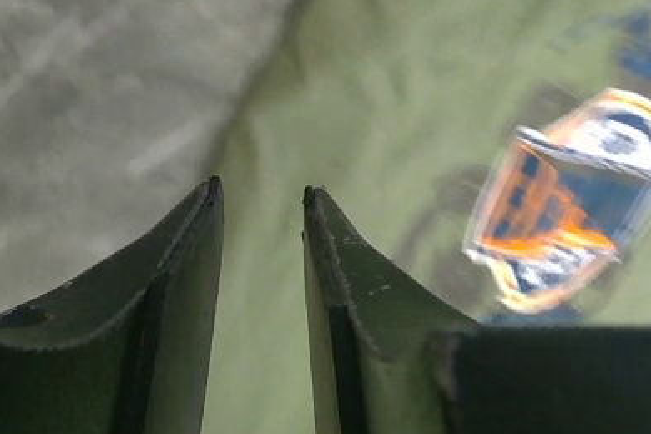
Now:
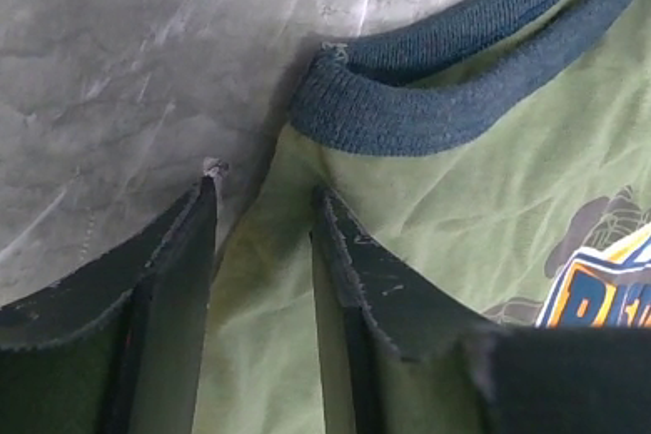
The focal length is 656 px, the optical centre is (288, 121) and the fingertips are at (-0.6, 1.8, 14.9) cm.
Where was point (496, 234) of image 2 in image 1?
[471, 89]
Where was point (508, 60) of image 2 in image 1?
out of view
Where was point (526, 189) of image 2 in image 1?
[500, 49]
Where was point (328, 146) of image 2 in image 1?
out of view
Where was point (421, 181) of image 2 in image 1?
[430, 7]
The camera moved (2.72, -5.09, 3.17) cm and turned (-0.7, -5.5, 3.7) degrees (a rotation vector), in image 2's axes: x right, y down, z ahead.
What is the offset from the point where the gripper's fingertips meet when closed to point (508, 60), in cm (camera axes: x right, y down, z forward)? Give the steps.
Same point in image 1: out of view, so can't triangulate
Estimated depth ≈ 16.7 cm
Right of the camera = (x - centre x) × depth / focal length = (508 - 288) × 16.7 / 656 = 5.6 cm
Down from the camera = (y - centre y) × depth / focal length = (60 - 121) × 16.7 / 656 = -1.6 cm
From the fingertips = (right, down, depth) - fingertips = (5.6, -1.6, 16.7) - (-0.6, 1.8, 14.9) = (6.2, -3.4, 1.8) cm
Between the fingers? no
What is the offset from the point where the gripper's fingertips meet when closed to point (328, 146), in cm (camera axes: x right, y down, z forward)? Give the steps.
Same point in image 1: out of view, so can't triangulate
Estimated depth ≈ 14.8 cm
Right of the camera = (x - centre x) × depth / focal length = (328 - 288) × 14.8 / 656 = 0.9 cm
Down from the camera = (y - centre y) × depth / focal length = (146 - 121) × 14.8 / 656 = 0.6 cm
From the fingertips = (right, down, depth) - fingertips = (0.9, 0.6, 14.8) - (-0.6, 1.8, 14.9) = (1.5, -1.2, -0.1) cm
Between the fingers? maybe
